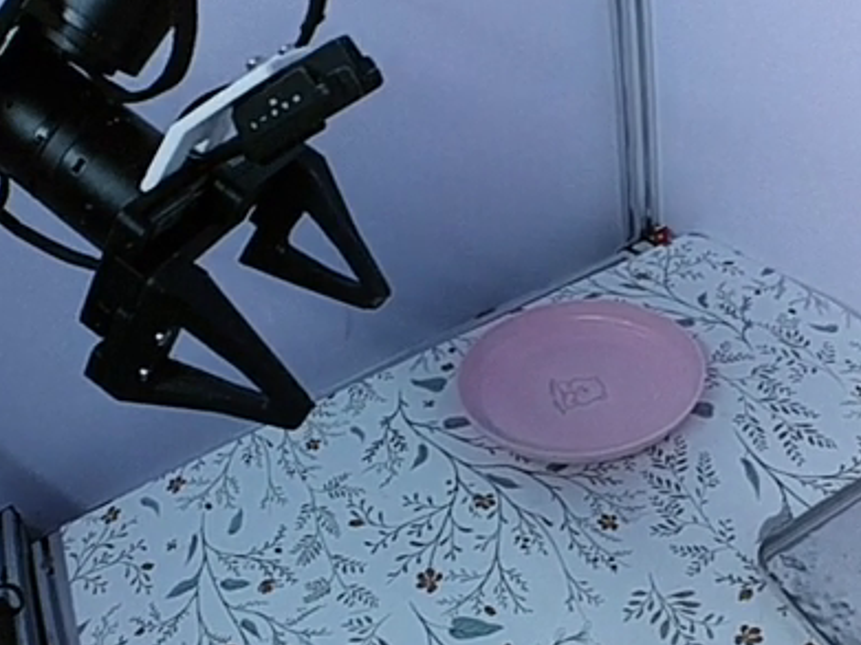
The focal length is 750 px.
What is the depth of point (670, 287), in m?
0.718
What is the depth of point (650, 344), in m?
0.631
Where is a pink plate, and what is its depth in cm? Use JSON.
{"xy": [573, 379], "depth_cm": 61.9}
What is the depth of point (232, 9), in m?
0.492
